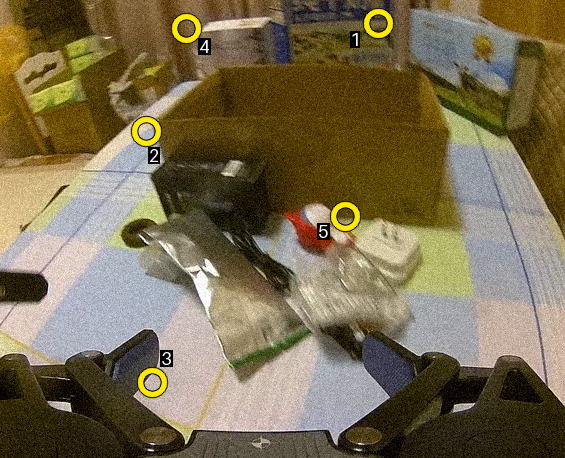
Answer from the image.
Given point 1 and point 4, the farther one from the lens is point 4.
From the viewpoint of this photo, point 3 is 269 millimeters away.
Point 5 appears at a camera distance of 417 millimeters.
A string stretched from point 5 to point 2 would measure 479 millimeters.
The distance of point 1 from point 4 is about 1384 millimeters.
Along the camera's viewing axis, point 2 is 675 millimeters out.
